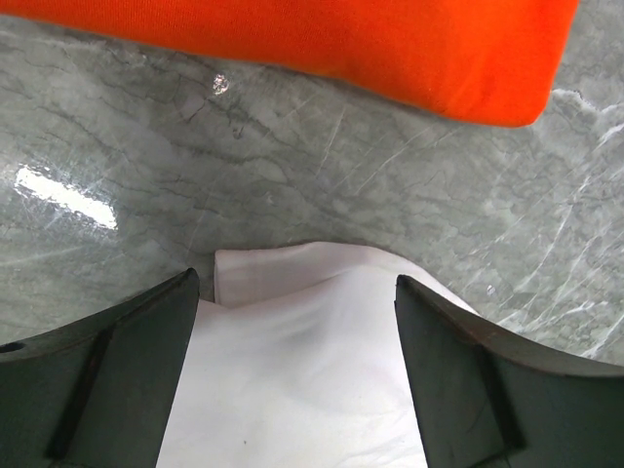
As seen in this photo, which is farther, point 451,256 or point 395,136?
point 451,256

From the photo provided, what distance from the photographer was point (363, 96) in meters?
0.174

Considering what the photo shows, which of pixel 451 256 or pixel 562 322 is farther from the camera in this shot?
pixel 562 322

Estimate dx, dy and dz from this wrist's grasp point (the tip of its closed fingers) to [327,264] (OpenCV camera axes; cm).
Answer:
(1.5, -0.3, 5.1)

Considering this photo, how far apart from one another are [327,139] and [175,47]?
77mm

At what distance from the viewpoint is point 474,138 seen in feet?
0.659

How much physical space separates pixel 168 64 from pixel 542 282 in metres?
0.261

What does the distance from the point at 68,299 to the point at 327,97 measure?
0.145m

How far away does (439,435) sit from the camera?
0.325ft

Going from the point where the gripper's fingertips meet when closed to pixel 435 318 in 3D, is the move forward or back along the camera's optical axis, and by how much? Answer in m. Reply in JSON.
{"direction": "back", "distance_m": 0.047}

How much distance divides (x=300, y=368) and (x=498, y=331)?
0.490 feet

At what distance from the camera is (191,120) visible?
15.5 cm

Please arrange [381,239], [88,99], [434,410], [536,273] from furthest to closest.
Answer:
[536,273] > [381,239] > [88,99] > [434,410]

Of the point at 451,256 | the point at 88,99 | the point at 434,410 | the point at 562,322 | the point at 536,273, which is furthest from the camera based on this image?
the point at 562,322

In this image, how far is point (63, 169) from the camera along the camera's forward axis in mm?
147

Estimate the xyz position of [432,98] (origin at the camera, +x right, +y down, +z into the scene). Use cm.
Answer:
(4.8, -5.4, 15.0)

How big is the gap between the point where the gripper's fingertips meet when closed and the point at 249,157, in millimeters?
60

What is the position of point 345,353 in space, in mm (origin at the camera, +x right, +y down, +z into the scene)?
(21, 70, 227)

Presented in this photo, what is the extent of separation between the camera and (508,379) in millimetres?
64

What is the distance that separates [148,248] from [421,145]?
0.140 m

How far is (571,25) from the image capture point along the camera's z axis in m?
0.194

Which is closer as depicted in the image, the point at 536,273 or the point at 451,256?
the point at 451,256

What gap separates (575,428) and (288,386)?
18.7 cm

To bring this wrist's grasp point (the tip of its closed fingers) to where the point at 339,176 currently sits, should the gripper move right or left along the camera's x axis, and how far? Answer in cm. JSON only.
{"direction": "right", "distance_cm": 2.0}

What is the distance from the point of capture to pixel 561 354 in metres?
0.077

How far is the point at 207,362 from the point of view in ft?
0.654

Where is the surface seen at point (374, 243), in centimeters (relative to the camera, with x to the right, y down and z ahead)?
(3.4, 0.4, 20.5)
